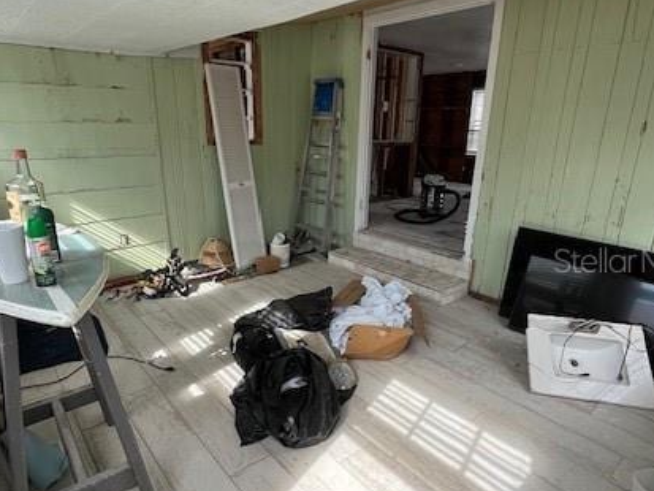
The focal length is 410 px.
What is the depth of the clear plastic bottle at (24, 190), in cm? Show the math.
Endpoints: (14, 150), (25, 217)
Actual span ~ 25.1 cm
Span in pixels = sqrt((25 - 14)**2 + (217 - 150)**2) = 68 px
Depth = focal length * actual span / span in pixels = 410 * 25.1 / 68 = 151.3 cm
